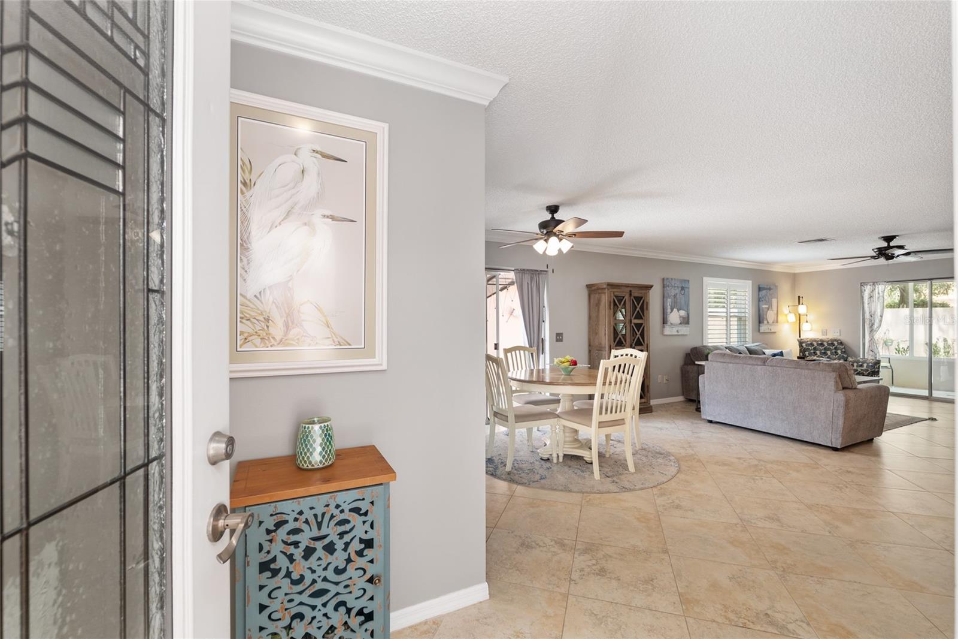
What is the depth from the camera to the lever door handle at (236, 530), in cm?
73.8
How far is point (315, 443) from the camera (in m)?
1.364
